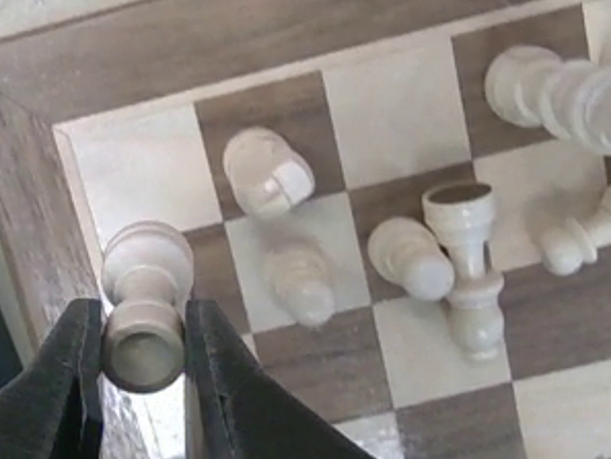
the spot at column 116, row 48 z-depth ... 20.2 centimeters
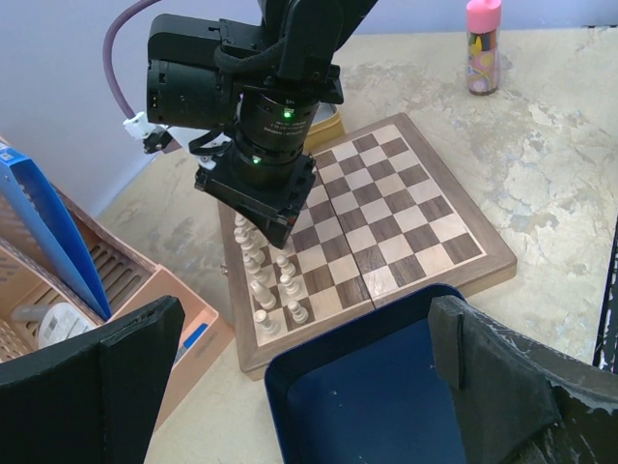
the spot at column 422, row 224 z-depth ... 44.2 centimeters
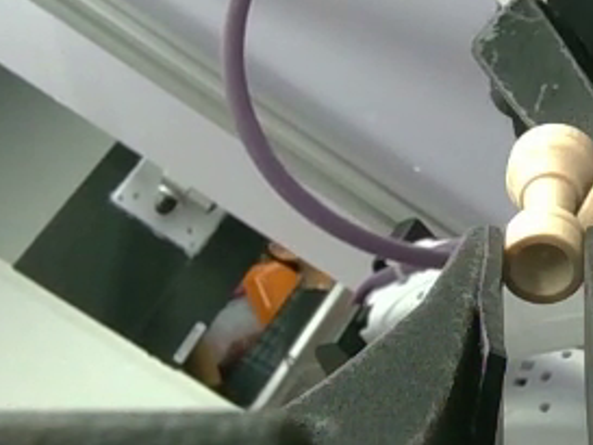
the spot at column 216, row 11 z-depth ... 77.5 centimeters
